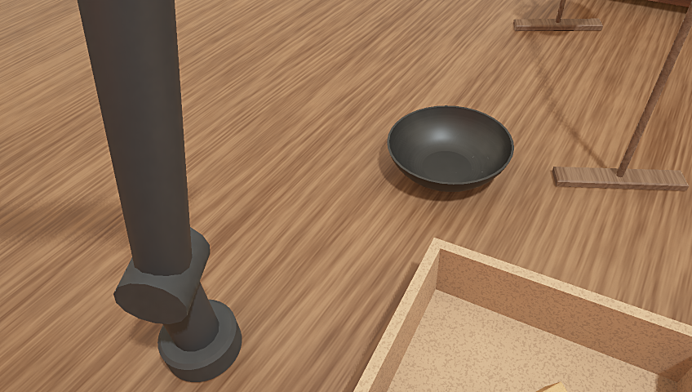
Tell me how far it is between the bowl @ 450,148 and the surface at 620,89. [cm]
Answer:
32.5 centimetres.
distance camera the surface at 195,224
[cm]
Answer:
64.5 centimetres.
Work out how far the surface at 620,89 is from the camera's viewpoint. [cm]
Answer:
79.9 centimetres.
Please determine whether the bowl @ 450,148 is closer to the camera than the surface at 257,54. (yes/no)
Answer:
Yes.
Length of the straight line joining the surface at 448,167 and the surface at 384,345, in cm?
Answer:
33.0 centimetres.
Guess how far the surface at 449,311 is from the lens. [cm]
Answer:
52.6 centimetres.
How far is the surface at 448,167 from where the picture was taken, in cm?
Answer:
68.6 centimetres.
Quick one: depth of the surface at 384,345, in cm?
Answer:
42.5 centimetres.
